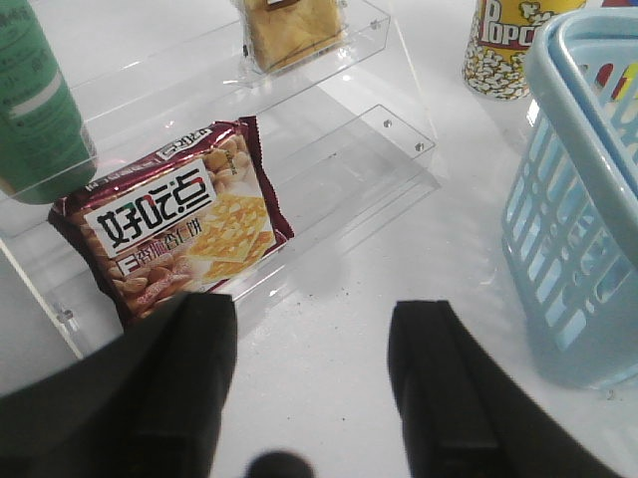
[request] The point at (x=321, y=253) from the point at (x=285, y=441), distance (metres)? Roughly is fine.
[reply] 0.16 metres
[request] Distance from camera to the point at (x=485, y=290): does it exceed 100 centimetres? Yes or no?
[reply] No
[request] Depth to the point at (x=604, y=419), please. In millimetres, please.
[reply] 348 millimetres
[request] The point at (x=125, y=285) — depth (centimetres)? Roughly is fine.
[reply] 33 centimetres
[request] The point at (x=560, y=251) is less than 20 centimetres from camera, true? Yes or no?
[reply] No
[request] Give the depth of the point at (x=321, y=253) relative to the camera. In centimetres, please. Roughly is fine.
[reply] 43 centimetres
